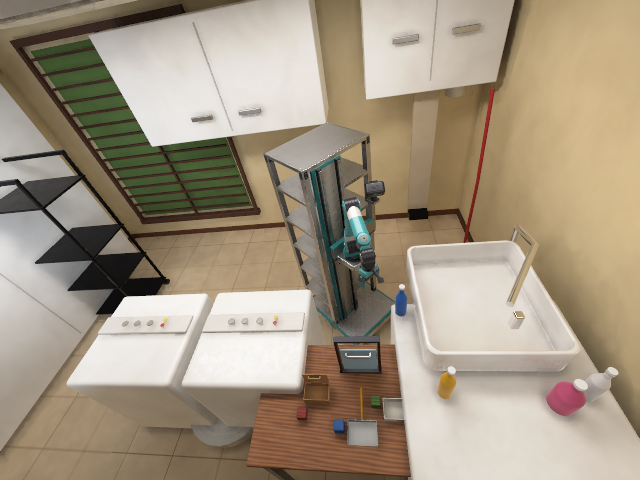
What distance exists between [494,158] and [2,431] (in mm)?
4598

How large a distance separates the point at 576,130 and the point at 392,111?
1.587 metres

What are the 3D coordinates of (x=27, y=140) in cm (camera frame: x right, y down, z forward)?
(-264.1, -89.8, 262.2)

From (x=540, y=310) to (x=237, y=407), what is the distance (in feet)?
5.991

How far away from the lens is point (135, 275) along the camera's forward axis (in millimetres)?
3669

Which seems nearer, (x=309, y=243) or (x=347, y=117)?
(x=309, y=243)

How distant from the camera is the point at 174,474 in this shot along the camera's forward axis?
204.4 centimetres

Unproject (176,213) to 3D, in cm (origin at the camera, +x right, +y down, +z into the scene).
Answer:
(-192.8, -35.6, 390.2)

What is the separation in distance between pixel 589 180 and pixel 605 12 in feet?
2.431

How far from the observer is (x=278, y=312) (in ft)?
6.179

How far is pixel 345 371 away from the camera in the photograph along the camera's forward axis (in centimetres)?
159.4

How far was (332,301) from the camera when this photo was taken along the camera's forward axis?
2.323 metres

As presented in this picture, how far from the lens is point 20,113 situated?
8.469 ft

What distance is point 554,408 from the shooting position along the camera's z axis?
1.264 metres

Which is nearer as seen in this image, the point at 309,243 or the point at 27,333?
the point at 309,243

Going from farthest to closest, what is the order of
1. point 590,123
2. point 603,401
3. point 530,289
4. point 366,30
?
point 366,30 → point 530,289 → point 590,123 → point 603,401

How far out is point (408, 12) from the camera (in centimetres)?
196.6

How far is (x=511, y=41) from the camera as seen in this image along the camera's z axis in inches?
82.40

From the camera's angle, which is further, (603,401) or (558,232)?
(558,232)

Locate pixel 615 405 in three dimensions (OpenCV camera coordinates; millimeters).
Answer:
(1283, 719, 1261)

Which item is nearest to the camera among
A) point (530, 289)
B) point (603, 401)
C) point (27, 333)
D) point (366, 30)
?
point (603, 401)

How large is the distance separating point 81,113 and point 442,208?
408.1 cm

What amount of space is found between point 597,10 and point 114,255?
4.165 metres
